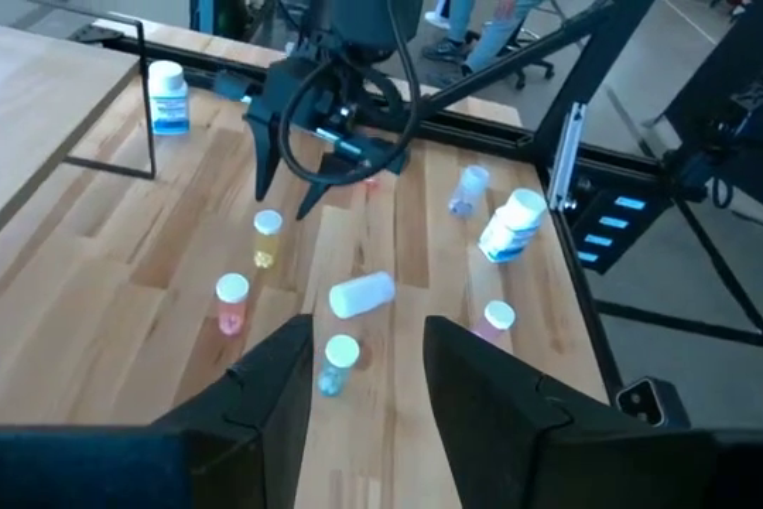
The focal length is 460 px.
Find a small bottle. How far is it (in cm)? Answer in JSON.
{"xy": [167, 85], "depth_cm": 55.3}
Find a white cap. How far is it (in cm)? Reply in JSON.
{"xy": [233, 287], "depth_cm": 38.2}
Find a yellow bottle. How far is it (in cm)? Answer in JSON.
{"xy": [267, 219], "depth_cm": 44.0}
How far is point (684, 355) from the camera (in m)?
1.658
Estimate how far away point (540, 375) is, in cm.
7.5
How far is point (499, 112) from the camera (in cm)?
79.8
